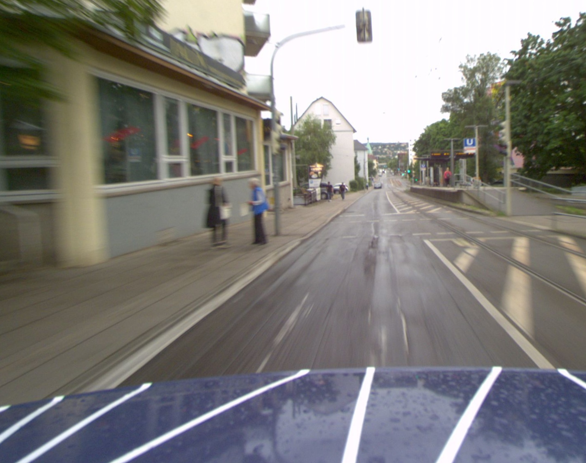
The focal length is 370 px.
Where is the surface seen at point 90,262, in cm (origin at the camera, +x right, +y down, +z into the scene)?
(-340, 47, 765)

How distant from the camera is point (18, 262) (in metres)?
7.34

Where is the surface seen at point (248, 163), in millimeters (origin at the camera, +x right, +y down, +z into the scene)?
(-1674, -2879, 16272)

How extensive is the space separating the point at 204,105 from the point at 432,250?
796cm

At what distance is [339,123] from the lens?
65548 mm

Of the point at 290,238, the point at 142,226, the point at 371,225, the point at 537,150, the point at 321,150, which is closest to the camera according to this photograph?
the point at 142,226

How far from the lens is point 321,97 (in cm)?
6444

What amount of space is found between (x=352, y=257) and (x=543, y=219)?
32.9 ft

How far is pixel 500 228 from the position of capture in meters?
11.4

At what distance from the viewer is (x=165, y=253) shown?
9.36m

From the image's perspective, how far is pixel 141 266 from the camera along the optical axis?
8.17 meters

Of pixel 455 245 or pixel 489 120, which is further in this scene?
pixel 489 120

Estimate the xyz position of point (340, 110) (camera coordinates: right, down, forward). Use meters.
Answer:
(8.89, -21.68, 64.91)

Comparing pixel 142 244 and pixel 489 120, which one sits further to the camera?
pixel 489 120

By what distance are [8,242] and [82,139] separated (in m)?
1.97

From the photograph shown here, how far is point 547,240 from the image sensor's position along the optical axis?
28.9 ft

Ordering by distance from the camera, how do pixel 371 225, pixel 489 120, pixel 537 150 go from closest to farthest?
pixel 371 225, pixel 537 150, pixel 489 120

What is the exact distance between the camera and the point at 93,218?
763 centimetres

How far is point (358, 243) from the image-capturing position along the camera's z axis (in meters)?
9.88

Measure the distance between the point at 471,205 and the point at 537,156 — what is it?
21.1 meters

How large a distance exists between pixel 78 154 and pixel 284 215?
12.0m

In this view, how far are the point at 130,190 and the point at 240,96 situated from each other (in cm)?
556

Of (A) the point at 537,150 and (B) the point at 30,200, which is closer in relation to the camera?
(B) the point at 30,200
